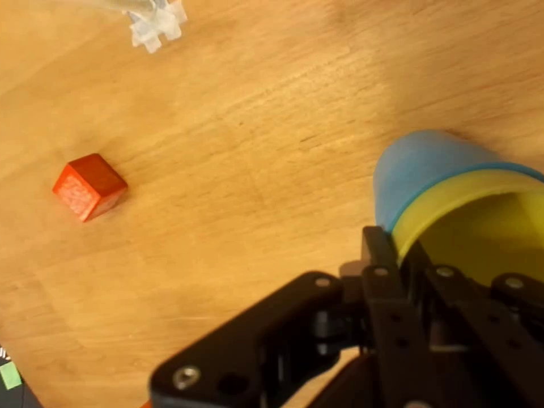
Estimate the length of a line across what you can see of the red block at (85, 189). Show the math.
True size ≈ 4.3 cm
Edges: (69, 206), (109, 165)
Size in the image = √((109 − 69)² + (206 − 165)²) = 57 px
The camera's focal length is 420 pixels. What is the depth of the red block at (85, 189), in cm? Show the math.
Depth = focal length × true size ÷ size in the image = 420 × 4.3 ÷ 57 = 31.7 cm
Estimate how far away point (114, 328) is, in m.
0.419
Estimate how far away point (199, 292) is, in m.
0.355
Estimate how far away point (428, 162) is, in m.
0.172
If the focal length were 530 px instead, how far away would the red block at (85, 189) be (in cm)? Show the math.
Depth = focal length × true size ÷ size in the image = 530 × 4.3 ÷ 57 = 40.0 cm
